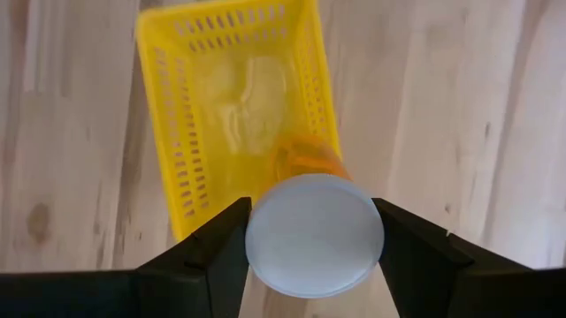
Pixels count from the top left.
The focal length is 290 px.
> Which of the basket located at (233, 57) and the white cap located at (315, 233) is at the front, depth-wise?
The nearer one is the white cap.
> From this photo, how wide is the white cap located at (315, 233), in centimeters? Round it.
4 cm
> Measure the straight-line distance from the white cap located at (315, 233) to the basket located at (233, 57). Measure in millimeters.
Around 183 mm, point to point.
